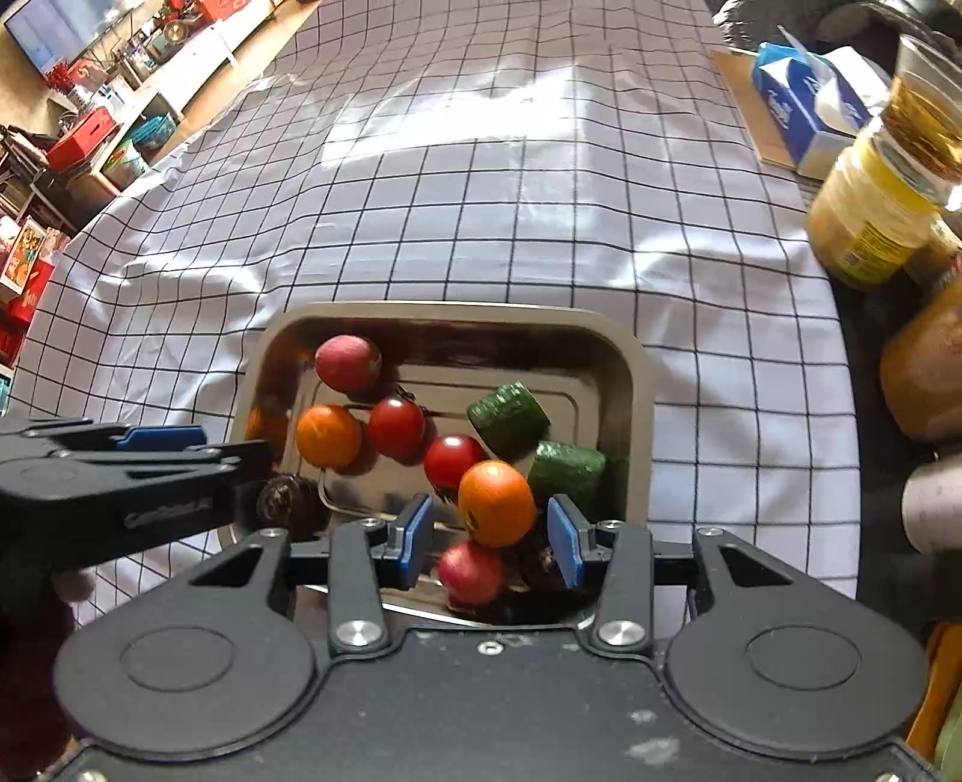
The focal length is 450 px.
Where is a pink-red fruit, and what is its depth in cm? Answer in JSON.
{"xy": [347, 363], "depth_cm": 26.2}
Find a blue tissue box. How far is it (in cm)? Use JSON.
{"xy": [794, 96], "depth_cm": 26.6}
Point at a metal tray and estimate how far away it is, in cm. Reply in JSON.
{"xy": [632, 385], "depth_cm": 23.6}
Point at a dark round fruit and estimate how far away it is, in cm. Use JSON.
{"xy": [283, 500], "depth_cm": 25.2}
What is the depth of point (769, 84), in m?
0.297
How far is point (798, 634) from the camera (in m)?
0.047
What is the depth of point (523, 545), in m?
0.227
